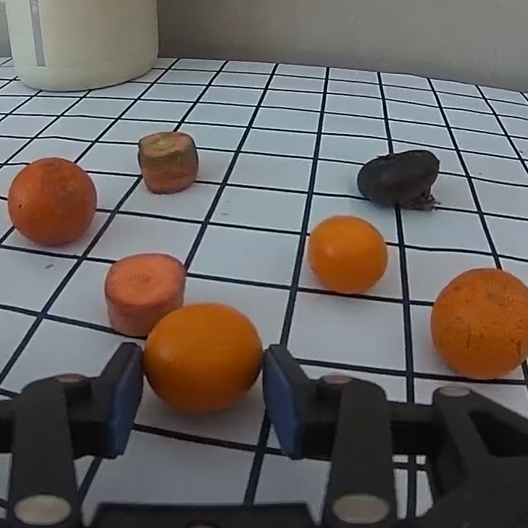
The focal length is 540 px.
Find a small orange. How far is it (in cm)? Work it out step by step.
Location: (348, 250)
Opposite edges: (308, 254), (387, 254)
Span in pixels = 387 - 308 = 79 px
Real span ≈ 3.1 cm
Distance from the camera = focal length × real span / span in pixels = 540 × 3.1 / 79 = 21.2 cm
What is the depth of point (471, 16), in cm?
43.0
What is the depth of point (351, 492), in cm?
6.1
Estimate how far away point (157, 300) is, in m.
0.182
